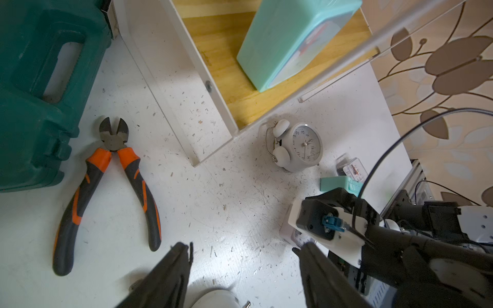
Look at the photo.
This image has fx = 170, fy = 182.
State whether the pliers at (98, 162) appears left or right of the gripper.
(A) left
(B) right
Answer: (A) left
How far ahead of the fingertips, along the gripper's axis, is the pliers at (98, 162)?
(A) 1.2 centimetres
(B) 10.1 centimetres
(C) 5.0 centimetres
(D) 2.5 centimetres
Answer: (B) 10.1 centimetres
